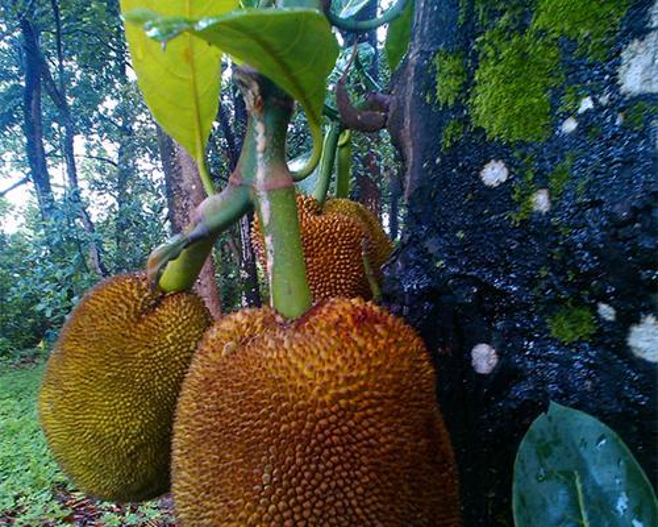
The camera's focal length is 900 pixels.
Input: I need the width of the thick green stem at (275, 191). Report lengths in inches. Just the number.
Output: 1.7
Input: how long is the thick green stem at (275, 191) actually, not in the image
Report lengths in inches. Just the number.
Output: 9.8
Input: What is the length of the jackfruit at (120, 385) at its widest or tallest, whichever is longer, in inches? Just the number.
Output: 9.9
